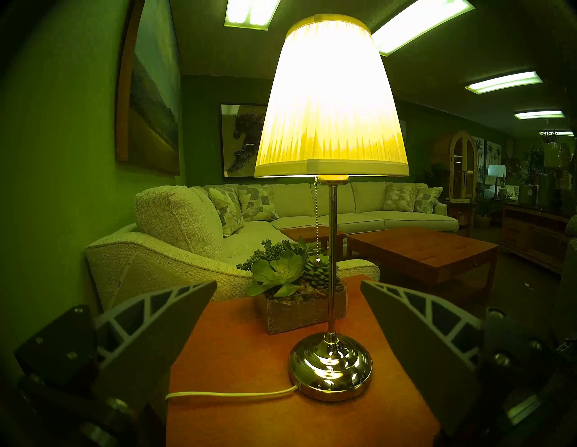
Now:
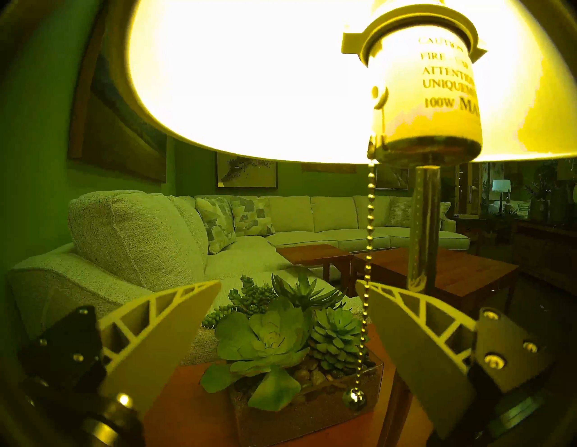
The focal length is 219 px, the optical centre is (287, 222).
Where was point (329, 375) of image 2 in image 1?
[316, 288]
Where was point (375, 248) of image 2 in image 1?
[370, 230]
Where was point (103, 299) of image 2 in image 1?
[171, 259]
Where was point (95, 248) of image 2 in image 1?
[159, 227]
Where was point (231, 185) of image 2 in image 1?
[236, 175]
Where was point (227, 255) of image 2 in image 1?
[239, 237]
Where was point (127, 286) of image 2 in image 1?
[185, 251]
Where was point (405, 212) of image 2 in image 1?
[400, 197]
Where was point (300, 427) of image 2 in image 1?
[301, 319]
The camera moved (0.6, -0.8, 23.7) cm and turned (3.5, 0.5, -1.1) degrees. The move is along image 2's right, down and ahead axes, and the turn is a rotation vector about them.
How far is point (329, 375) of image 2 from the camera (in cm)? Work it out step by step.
Same point in image 1: (316, 288)
Lens distortion: too large to triangulate
Depth by eye ~ 25.9 cm
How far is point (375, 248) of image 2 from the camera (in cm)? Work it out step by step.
Same point in image 1: (370, 230)
Lens distortion: small
With the camera's turn undone = (370, 230) rotated by (-3.5, -0.5, 1.1) degrees = (368, 245)
Parallax in x = 368 - 375 = -7 px, too small to triangulate
Depth by eye ~ 230.9 cm
